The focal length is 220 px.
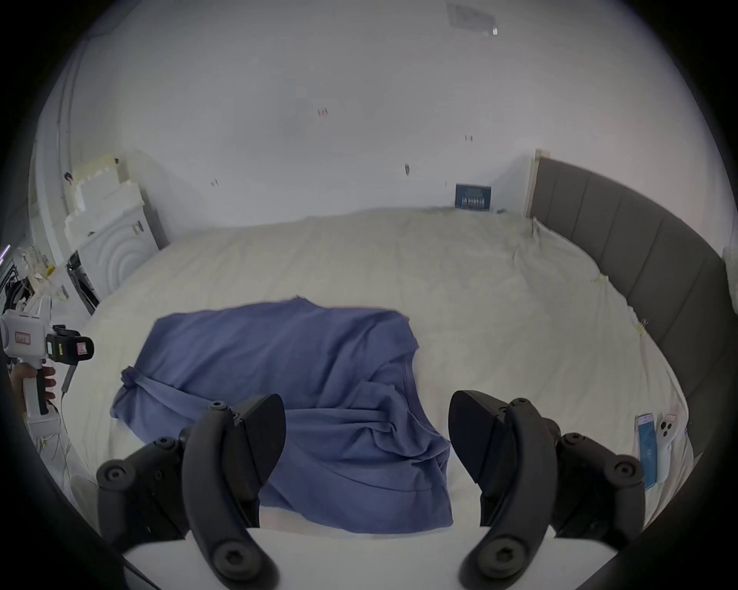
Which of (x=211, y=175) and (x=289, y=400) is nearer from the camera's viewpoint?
(x=289, y=400)

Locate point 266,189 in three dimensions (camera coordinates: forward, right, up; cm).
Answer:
(90.7, -50.2, 51.3)

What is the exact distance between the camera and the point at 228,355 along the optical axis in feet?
1.092

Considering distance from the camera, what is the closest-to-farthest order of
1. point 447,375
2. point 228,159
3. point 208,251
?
1. point 447,375
2. point 208,251
3. point 228,159

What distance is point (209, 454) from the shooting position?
0.142 ft

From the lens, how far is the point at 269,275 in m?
0.539

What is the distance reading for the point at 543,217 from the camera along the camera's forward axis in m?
0.669

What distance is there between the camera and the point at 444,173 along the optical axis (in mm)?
827

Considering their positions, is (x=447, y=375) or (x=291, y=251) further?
(x=291, y=251)

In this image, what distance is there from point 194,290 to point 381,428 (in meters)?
0.625

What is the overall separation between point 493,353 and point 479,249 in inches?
13.98

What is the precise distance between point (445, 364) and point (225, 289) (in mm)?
548

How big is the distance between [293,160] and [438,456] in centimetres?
109.1

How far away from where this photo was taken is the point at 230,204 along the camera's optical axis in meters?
0.948

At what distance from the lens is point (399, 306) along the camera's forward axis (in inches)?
16.12

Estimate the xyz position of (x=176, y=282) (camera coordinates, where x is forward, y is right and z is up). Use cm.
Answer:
(56.2, -66.9, 4.5)

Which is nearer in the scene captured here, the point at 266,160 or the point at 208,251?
the point at 208,251

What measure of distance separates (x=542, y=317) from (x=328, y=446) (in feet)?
1.417

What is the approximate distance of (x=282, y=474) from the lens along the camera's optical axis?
0.196m

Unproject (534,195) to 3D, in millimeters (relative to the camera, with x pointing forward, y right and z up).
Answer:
(720, 728, 444)

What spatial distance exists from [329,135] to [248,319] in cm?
81.1

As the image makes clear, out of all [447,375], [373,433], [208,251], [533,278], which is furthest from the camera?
[208,251]

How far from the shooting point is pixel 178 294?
0.507 m
